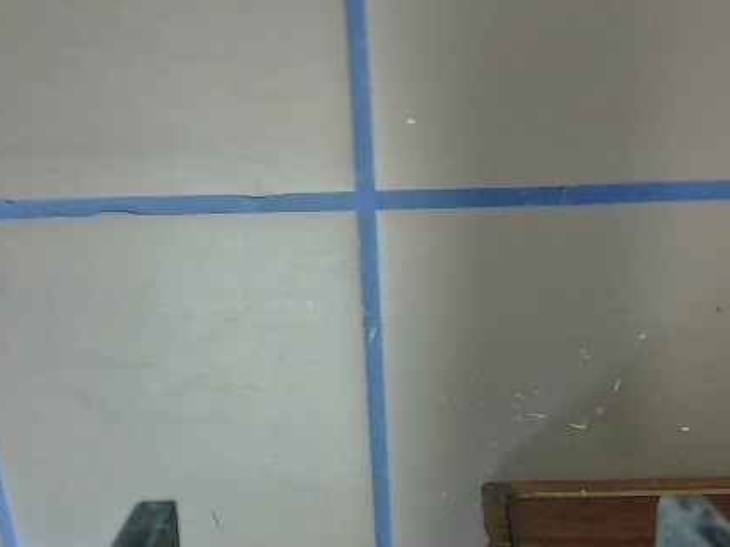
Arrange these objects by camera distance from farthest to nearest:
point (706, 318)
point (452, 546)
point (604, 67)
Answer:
point (452, 546) → point (706, 318) → point (604, 67)

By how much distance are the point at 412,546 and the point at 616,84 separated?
0.925 ft

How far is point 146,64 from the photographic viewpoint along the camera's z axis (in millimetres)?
393

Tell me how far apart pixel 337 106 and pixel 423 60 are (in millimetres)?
46

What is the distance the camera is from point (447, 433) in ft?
1.46

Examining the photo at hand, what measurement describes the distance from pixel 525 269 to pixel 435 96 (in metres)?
0.10

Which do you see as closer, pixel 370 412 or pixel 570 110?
pixel 570 110

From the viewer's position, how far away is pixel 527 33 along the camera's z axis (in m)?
0.37

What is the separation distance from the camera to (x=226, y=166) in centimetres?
40.6

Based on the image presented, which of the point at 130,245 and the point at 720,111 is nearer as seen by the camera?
the point at 720,111

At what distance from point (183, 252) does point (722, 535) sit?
341 millimetres

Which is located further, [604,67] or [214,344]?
[214,344]

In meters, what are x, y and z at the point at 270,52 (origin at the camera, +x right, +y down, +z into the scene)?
(-0.045, -0.105, 0.386)

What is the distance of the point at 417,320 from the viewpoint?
42.4cm

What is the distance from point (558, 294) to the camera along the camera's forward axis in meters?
0.41

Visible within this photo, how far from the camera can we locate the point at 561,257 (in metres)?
0.41

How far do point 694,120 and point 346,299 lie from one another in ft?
0.63

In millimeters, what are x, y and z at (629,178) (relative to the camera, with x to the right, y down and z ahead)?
(128, -46, 390)

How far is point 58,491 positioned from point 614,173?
1.210ft

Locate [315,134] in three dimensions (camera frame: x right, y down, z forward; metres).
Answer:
(-0.024, -0.068, 0.397)

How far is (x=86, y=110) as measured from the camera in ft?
1.32

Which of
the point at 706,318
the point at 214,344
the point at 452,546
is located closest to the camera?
the point at 706,318

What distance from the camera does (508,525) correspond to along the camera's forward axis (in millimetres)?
410
